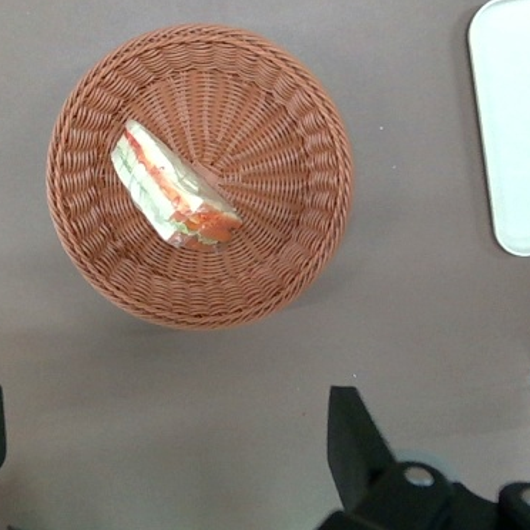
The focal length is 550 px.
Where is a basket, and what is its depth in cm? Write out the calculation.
Pixel: (281, 127)
Endpoints: (91, 69), (306, 285)
Size in pixels = √((306 − 91)² + (285 − 69)²) = 305 px
True size ≈ 29.1 cm
Depth = focal length × true size / size in pixels = 550 × 29.1 / 305 = 52.5 cm
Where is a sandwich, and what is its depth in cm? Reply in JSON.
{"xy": [174, 187], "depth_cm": 47.6}
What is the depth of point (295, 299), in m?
0.603
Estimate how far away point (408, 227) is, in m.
0.587
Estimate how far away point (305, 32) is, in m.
0.553
